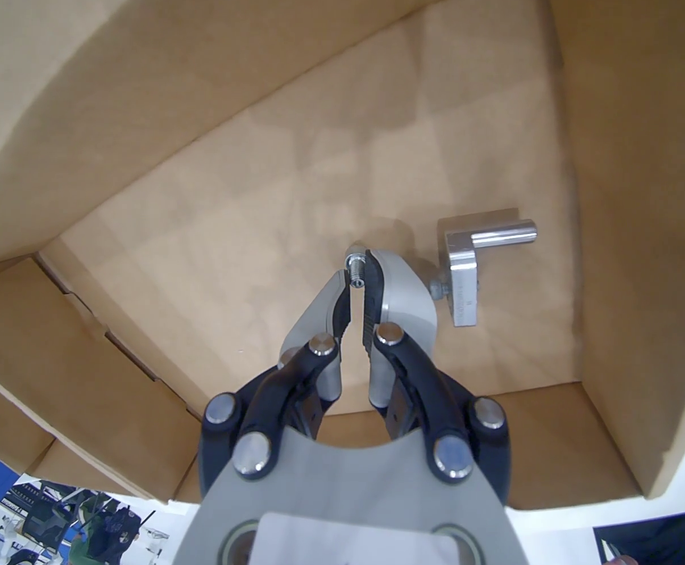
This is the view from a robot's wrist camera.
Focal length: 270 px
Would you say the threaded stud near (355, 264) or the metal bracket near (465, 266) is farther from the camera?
threaded stud
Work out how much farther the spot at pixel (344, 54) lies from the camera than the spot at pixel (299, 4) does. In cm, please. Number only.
3.3
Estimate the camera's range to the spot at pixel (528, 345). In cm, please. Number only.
14.7
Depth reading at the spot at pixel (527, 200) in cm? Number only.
10.9
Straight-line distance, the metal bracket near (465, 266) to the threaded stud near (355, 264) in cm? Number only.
4.8
